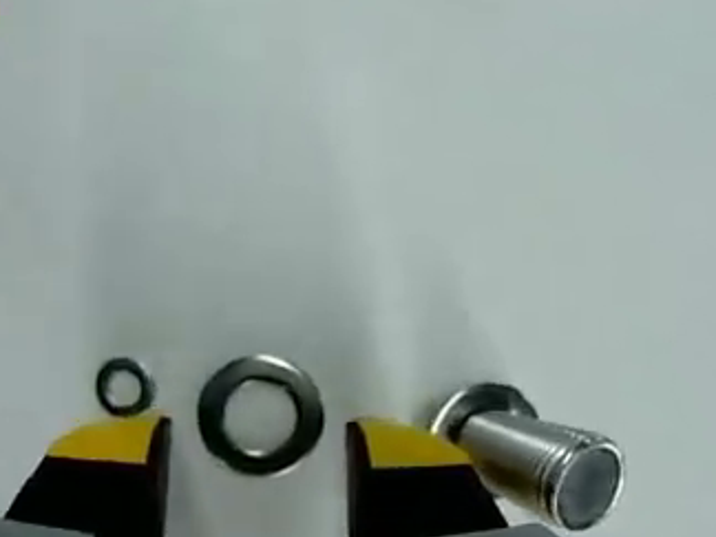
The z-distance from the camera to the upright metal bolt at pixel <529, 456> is 0.084 m.
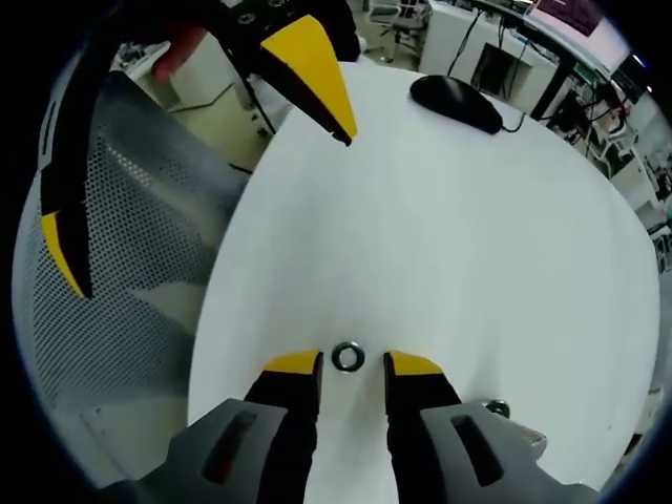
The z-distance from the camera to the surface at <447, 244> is 0.144 m.
